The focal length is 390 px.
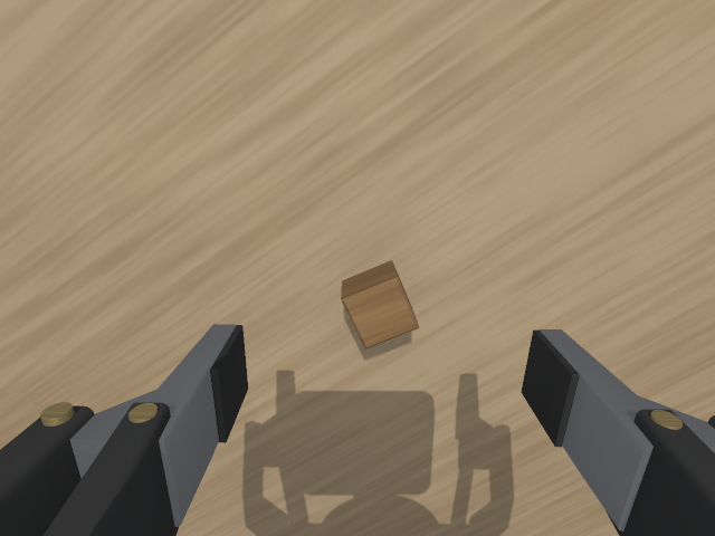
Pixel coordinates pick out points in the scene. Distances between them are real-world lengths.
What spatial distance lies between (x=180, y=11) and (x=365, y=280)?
0.401ft

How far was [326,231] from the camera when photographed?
0.17 m

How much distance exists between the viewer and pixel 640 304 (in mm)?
185

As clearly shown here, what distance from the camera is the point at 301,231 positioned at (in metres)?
0.17

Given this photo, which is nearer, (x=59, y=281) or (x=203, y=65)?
(x=203, y=65)

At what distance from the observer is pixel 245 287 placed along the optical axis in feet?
0.58

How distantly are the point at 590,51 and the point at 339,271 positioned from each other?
132 millimetres

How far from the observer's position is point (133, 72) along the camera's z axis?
0.490ft

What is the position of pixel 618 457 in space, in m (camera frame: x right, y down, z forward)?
(0.050, 0.036, 0.075)

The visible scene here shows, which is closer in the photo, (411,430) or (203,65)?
(203,65)

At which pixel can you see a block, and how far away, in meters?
(378,305), 0.155 meters

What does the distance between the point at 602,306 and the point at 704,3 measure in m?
0.12

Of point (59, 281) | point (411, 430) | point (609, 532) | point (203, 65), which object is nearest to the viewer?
point (203, 65)

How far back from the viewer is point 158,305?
0.18 meters

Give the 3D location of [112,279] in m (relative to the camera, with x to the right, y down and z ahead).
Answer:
(-0.110, 0.005, 0.175)

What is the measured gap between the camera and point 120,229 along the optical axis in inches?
6.62

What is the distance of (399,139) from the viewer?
15.9 centimetres

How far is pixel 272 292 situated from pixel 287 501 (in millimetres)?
126
